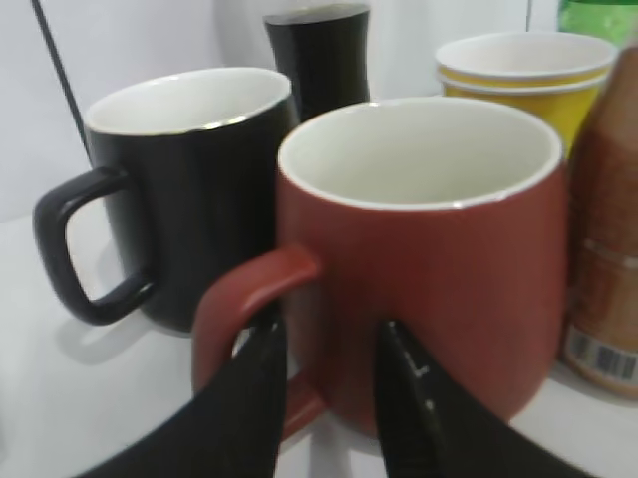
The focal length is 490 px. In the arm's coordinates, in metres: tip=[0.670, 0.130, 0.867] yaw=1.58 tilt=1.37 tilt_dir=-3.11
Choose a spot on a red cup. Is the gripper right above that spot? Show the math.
Red cup: pixel (429, 269)
Spot straight below the gripper: (342, 467)
Gap right in the image ≈ 0.025 m
Gap up in the image ≈ 0.005 m
Image right, in the arm's axes = (cos(yaw), sin(yaw)) = (cos(1.58), sin(1.58)) = (-0.009, 1.000)
Image up, in the arm's axes = (-sin(yaw), cos(yaw)) = (-1.000, -0.009)
Move = gap right × image right + gap up × image up = 0.025 × (-0.009, 1.000) + 0.005 × (-1.000, -0.009) = (-0.005, 0.025) m
Goal = tip + move = (0.670, 0.130) + (-0.005, 0.025) = (0.665, 0.155) m
Distance to move = √((-0.005)² + 0.025²) = 0.025 m
Lined up (within 0.02 m)? 0.025 ≥ 0.02, so no
